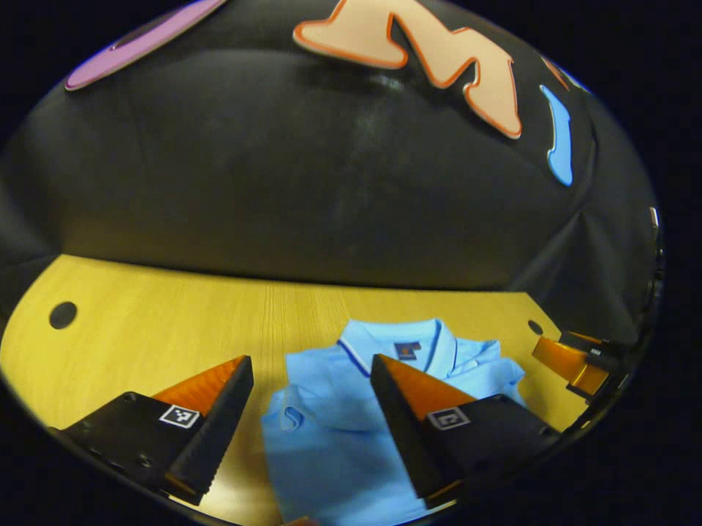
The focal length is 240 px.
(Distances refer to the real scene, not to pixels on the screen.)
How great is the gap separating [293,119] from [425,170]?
0.480 feet

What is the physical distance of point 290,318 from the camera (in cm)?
25.3

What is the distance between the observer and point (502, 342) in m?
0.31

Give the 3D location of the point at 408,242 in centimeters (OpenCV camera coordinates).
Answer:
(7.5, -3.0, 29.4)

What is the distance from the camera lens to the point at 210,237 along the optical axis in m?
0.23

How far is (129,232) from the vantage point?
0.597 ft

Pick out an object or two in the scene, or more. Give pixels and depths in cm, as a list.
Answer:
- light blue polo shirt (325, 437): 13.4 cm
- yellow wooden table (141, 329): 16.0 cm

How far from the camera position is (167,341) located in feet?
0.54

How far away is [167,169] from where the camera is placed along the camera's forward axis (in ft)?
0.51

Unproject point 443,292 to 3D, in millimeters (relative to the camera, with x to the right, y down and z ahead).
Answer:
(167, 59, 394)

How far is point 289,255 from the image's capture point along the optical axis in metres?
0.27

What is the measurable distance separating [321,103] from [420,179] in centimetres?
13.5

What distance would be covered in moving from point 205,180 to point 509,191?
382 mm

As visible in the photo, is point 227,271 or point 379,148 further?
point 227,271

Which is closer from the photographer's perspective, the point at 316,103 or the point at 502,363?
the point at 316,103

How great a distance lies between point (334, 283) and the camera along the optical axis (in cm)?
32.3

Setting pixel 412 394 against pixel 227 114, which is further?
pixel 227 114

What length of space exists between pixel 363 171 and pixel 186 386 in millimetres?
240
